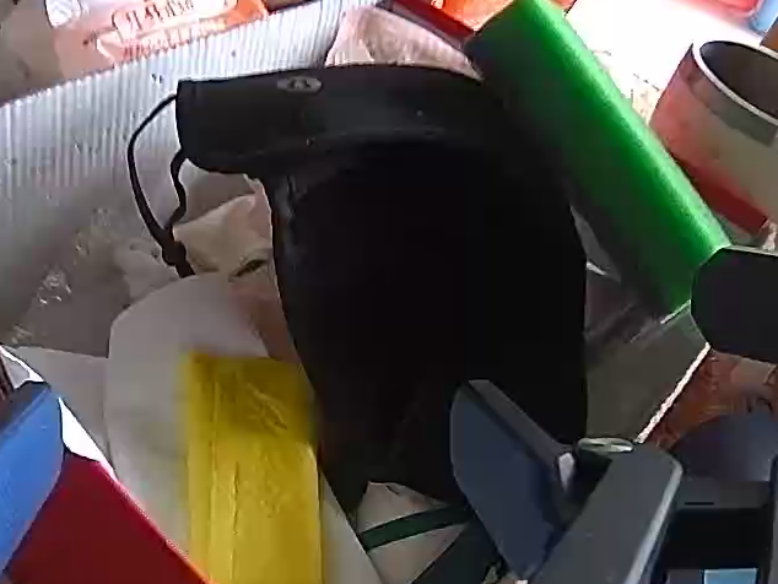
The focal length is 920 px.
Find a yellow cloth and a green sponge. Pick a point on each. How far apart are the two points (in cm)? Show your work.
Yellow cloth: at (250, 411), depth ≈ 26.4 cm
Green sponge: at (638, 200), depth ≈ 24.3 cm
Offset in the image plane ≈ 12.5 cm
Depth offset = 26.4 − 24.3 = 2.1 cm
Total distance = √(offset in the image plane² + depth offset²) = √(12.5² + 2.1²) = 12.7 cm
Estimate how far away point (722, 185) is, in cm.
33.8
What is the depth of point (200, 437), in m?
0.258
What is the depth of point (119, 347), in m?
0.290
